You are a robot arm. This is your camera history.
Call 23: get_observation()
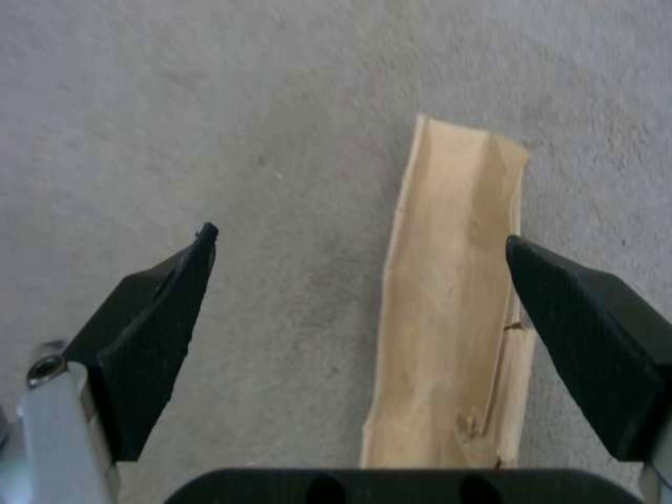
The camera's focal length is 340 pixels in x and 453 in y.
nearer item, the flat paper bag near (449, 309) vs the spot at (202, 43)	the flat paper bag near (449, 309)
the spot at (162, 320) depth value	8.9 cm
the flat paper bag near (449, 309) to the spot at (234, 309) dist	12.6 cm
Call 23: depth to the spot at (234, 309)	21.2 cm
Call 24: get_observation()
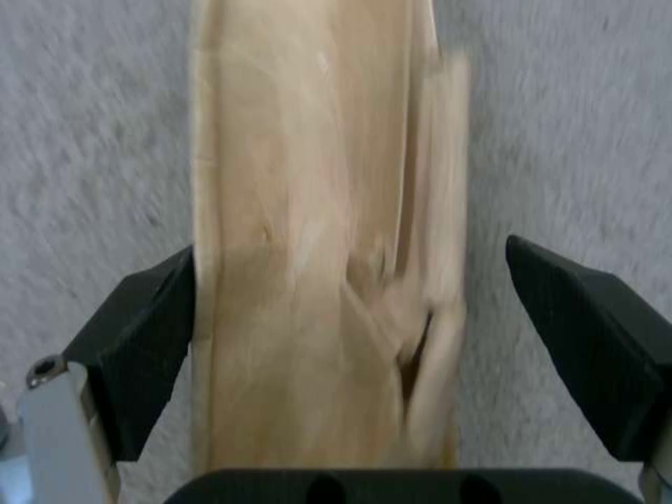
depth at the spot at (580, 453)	13.1 cm
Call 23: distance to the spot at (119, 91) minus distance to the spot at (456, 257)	6.5 cm
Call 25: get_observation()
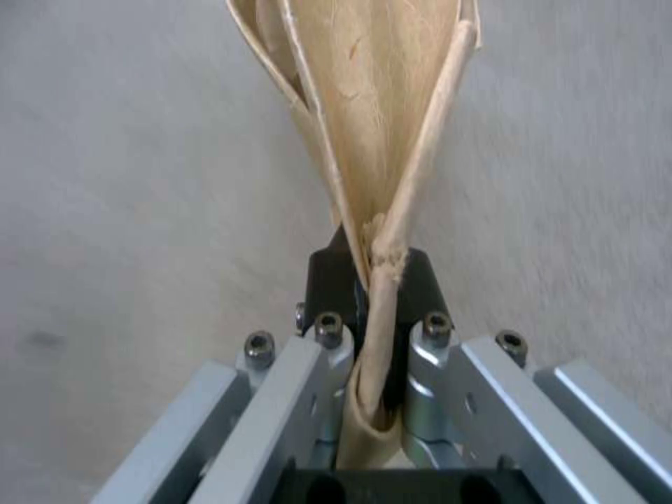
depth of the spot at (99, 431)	23.2 cm
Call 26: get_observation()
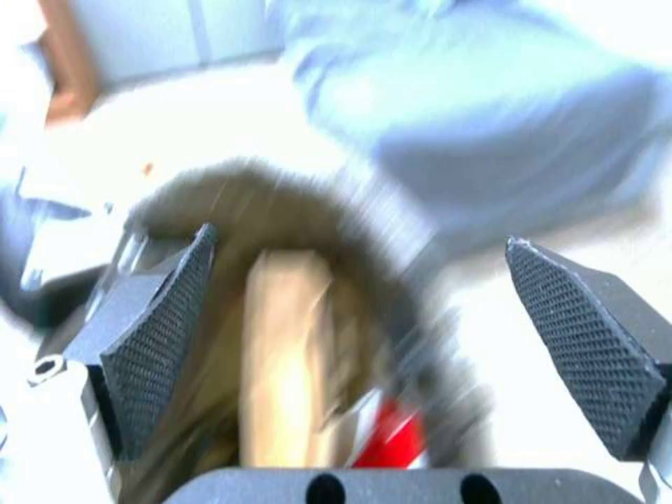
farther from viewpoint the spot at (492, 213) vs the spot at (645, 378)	the spot at (492, 213)
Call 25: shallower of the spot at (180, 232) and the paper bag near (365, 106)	the paper bag near (365, 106)
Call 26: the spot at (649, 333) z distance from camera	7.6 cm
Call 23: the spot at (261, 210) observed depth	22.6 cm
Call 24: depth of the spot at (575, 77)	14.8 cm
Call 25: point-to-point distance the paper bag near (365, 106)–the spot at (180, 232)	20.5 cm
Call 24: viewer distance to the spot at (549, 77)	14.5 cm
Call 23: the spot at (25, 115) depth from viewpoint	23.6 cm
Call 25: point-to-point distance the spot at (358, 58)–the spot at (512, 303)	20.4 cm
